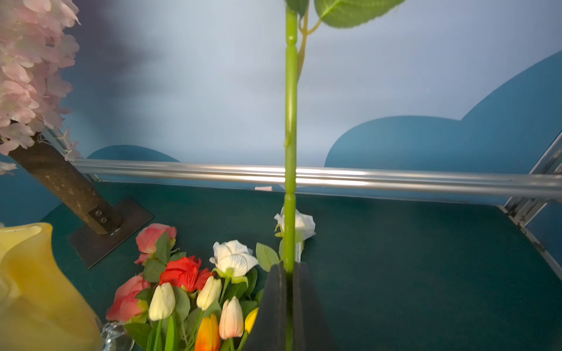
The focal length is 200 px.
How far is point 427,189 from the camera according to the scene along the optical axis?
412 mm

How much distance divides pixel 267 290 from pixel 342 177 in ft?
1.303

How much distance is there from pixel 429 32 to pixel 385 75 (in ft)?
0.237

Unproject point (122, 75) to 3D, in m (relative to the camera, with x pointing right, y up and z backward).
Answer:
(-0.357, 0.192, -0.443)

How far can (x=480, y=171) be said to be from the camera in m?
0.400

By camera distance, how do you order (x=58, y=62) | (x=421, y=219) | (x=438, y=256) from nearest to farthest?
(x=58, y=62), (x=438, y=256), (x=421, y=219)

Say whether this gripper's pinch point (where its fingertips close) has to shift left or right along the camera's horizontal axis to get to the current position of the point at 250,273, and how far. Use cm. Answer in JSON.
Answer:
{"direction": "left", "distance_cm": 5.5}

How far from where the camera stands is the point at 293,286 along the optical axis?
7.4cm

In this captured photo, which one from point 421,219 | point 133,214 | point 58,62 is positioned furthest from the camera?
point 133,214

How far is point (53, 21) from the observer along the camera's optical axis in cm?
25.0

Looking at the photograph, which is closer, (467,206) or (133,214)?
(467,206)

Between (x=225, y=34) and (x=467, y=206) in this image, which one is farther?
(x=467, y=206)

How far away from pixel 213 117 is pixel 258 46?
0.182m

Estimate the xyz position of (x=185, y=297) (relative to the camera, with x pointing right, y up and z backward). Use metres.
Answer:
(-0.157, -0.201, -0.324)

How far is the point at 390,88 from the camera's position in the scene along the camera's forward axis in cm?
34.3

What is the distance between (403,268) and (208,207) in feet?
1.510

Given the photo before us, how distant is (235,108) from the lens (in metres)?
0.429

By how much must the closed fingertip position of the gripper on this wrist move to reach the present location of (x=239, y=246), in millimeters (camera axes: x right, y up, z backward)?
(-78, -87, -272)

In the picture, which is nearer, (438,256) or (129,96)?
(438,256)

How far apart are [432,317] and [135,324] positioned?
0.455 metres

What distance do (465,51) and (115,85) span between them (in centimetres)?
68.7

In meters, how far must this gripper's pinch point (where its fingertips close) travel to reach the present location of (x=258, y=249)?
0.292

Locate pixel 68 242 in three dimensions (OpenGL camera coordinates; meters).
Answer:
(-0.525, -0.176, -0.487)

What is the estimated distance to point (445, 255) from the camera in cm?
37.3

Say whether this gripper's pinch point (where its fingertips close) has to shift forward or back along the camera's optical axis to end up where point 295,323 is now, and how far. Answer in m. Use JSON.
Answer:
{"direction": "back", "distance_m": 0.037}

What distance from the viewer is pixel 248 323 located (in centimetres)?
29.6

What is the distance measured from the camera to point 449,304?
31.6 cm
